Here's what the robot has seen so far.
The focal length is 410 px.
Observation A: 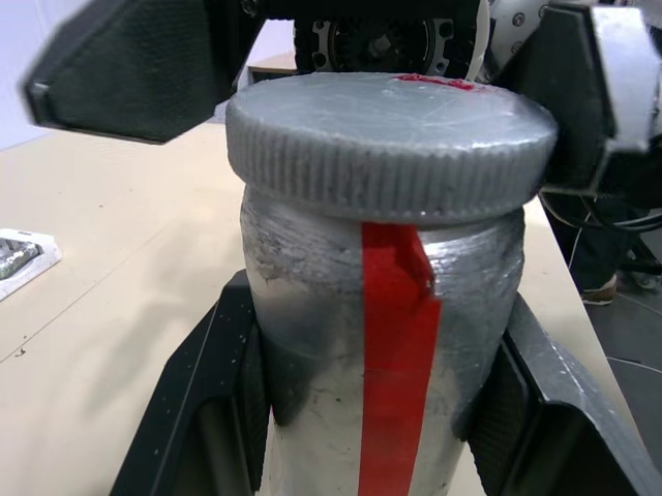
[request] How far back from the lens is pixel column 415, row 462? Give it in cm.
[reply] From the lens, pixel column 415, row 462 is about 7.0 centimetres away.
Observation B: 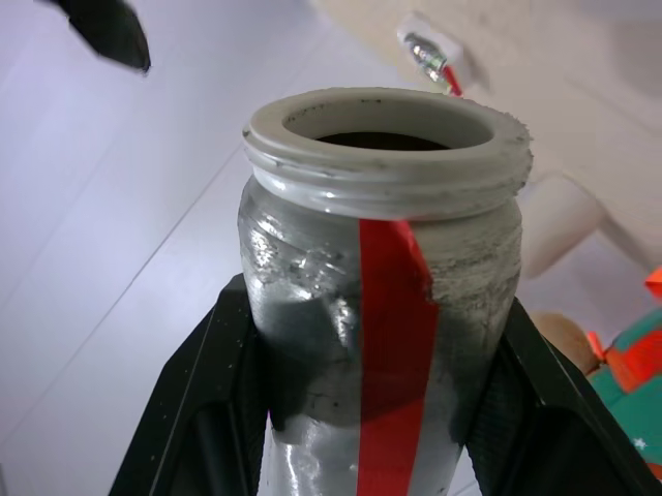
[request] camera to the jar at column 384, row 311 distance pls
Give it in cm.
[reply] The estimated depth of the jar at column 384, row 311 from the camera is 5.7 centimetres.
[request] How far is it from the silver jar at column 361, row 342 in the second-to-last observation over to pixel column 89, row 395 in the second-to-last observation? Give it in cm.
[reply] The vector from the silver jar at column 361, row 342 in the second-to-last observation to pixel column 89, row 395 in the second-to-last observation has a length of 26.4 centimetres.
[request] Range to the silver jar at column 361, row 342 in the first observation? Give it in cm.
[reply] The silver jar at column 361, row 342 in the first observation has a depth from the camera of 5.8 centimetres.
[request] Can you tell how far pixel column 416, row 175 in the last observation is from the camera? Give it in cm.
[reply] Pixel column 416, row 175 in the last observation appears at a camera distance of 5.2 centimetres.
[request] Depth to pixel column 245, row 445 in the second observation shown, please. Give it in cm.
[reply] The camera's distance to pixel column 245, row 445 in the second observation shown comes out to 6.5 centimetres.
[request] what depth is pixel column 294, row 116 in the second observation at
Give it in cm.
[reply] From the look of it, pixel column 294, row 116 in the second observation is 6.6 centimetres from the camera.
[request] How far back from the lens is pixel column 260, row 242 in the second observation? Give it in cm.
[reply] From where the picture was taken, pixel column 260, row 242 in the second observation is about 6.1 centimetres away.
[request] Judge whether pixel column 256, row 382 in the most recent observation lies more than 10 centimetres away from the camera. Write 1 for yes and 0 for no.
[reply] 0
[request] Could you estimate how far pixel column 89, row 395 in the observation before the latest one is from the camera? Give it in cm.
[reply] The depth of pixel column 89, row 395 in the observation before the latest one is 25.5 centimetres.
